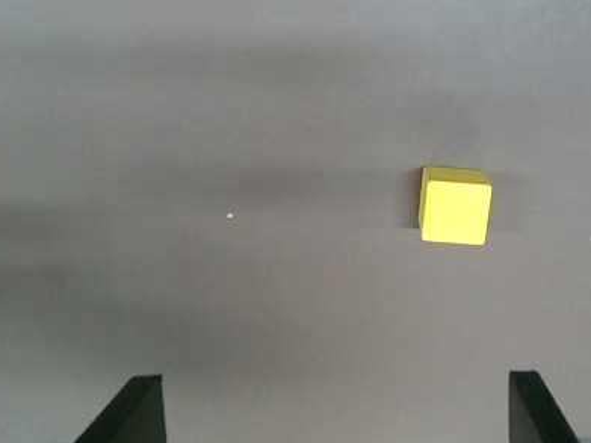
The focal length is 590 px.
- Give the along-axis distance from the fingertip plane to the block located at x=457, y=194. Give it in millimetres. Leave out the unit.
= 287
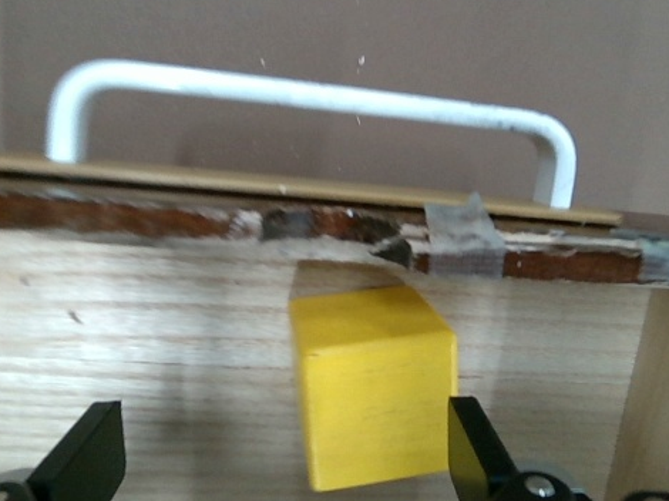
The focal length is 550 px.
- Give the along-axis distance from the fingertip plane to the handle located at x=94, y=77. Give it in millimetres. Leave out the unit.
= 6
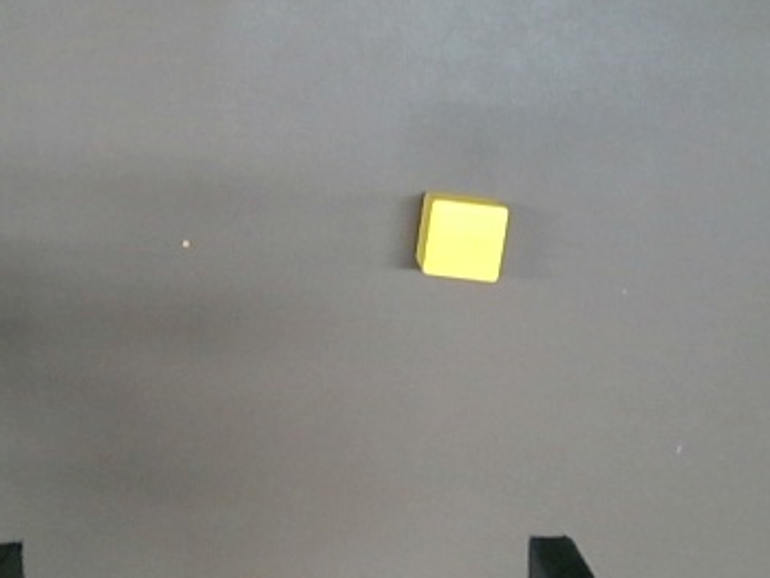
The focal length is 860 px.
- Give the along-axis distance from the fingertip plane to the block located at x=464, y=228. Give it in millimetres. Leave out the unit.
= 393
